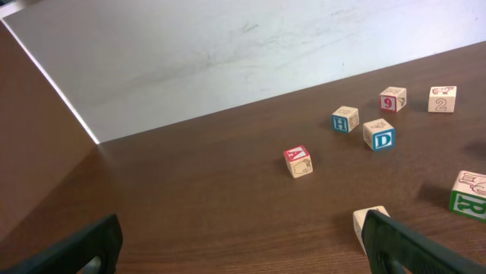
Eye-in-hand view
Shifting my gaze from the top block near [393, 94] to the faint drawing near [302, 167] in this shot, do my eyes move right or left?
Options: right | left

left

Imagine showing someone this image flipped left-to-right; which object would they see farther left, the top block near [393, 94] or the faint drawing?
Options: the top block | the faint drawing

the top block

